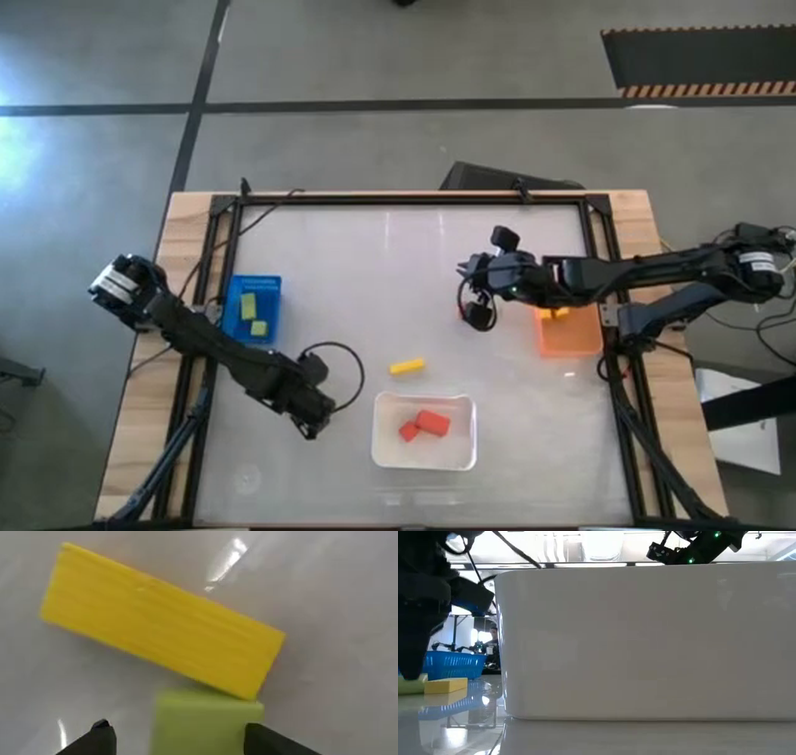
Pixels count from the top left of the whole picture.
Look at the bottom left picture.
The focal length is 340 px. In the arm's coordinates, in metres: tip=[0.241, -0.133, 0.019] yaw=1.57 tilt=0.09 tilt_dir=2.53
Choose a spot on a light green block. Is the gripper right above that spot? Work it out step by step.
Light green block: pixel (199, 735)
Going straight down, the gripper lands at: (182, 736)
Offset right in the picture ≈ 0.005 m
Offset up in the picture ≈ 0.001 m
Picture right, in the arm's axes = (cos(yaw), sin(yaw)) = (cos(1.57), sin(1.57)) = (0.001, 1.000)
Picture up, in the arm's axes = (-sin(yaw), cos(yaw)) = (-1.000, 0.001)
Move = offset right × picture right + offset up × picture up = 0.005 × (0.001, 1.000) + 0.001 × (-1.000, 0.001) = (-0.001, 0.005) m
Target = tip + move = (0.241, -0.133) + (-0.001, 0.005) = (0.240, -0.128) m
Distance to move = √((-0.001)² + 0.005²) = 0.005 m
Lined up (within 0.02 m)? 0.005 < 0.02, so yes
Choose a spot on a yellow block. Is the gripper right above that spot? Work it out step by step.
Yellow block: pixel (158, 619)
Going straight down, the gripper lands at: (182, 736)
Offset right in the picture ≈ -0.007 m
Offset up in the picture ≈ 0.037 m
Picture right, in the arm's axes = (cos(yaw), sin(yaw)) = (cos(1.57), sin(1.57)) = (0.001, 1.000)
Picture up, in the arm's axes = (-sin(yaw), cos(yaw)) = (-1.000, 0.001)
Move = offset right × picture right + offset up × picture up = -0.007 × (0.001, 1.000) + 0.037 × (-1.000, 0.001) = (-0.037, -0.007) m
Target = tip + move = (0.241, -0.133) + (-0.037, -0.007) = (0.204, -0.140) m
Distance to move = √((-0.037)² + (-0.007)²) = 0.038 m
Lined up (within 0.02 m)? 0.038 ≥ 0.02, so no
